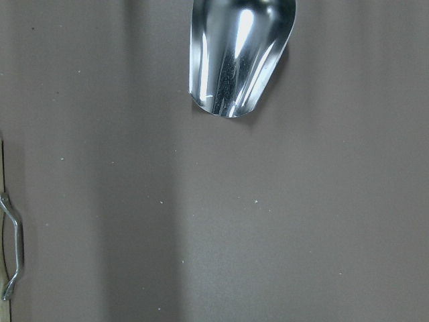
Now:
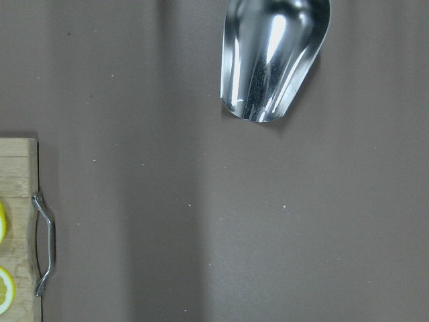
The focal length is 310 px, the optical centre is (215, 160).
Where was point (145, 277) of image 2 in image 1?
[118, 276]
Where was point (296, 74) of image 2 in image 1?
[264, 69]
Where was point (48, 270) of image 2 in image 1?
[16, 272]
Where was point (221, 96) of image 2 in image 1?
[190, 92]
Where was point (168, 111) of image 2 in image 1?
[137, 107]
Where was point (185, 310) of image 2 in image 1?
[159, 309]
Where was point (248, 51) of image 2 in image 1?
[216, 45]
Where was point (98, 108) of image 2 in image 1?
[65, 105]
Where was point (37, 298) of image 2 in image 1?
[5, 302]
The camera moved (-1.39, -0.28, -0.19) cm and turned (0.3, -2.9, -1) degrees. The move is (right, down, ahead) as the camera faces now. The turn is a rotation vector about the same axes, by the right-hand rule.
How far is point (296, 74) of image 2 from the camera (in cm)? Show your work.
Same point in image 1: (264, 69)
Lens distortion: small
Without the rotation = (264, 69) rotated by (-0.3, 2.9, 1) degrees = (282, 71)
Disparity in x = 282 - 296 = -14 px
Pixels from centre = 282 - 215 = 67 px
Depth = (focal length * move right - pixels from centre * move ahead) / disparity = (310 * (-1.39) - 67 * (-0.19)) / (-14) = (-430.9 - (-12.73)) / (-14) = -418.17 / (-14) = 29.9 cm
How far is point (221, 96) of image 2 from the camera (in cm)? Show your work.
Same point in image 1: (190, 92)
Lens distortion: small
Without the rotation = (190, 92) rotated by (-0.3, 2.9, 1) degrees = (207, 94)
Disparity in x = 207 - 221 = -14 px
Pixels from centre = 207 - 215 = -8 px
Depth = (focal length * move right - pixels from centre * move ahead) / disparity = (310 * (-1.39) - (-8) * (-0.19)) / (-14) = (-430.9 - 1.52) / (-14) = -432.42 / (-14) = 30.9 cm
